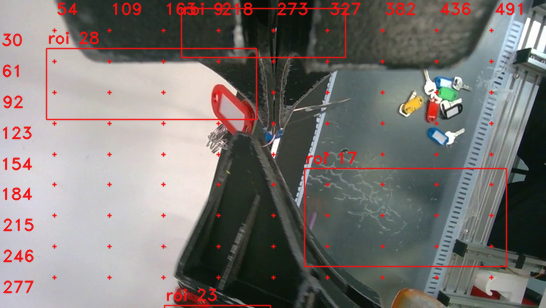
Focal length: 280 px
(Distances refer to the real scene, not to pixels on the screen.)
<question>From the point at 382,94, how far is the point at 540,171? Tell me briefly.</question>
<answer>Looks like 21.4in.</answer>
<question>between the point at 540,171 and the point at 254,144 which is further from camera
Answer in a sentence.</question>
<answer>The point at 540,171 is deeper.</answer>
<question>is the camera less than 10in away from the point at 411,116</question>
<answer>no</answer>
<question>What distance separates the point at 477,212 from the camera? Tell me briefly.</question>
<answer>Roughly 23.7in.</answer>
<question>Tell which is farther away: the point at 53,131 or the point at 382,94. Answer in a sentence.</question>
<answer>The more distant is the point at 382,94.</answer>
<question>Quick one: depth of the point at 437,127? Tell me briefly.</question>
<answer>Looks like 22.0in.</answer>
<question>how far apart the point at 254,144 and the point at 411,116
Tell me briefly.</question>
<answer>Looks like 19.5in.</answer>
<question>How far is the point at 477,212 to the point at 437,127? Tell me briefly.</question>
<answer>Straight line: 8.7in.</answer>
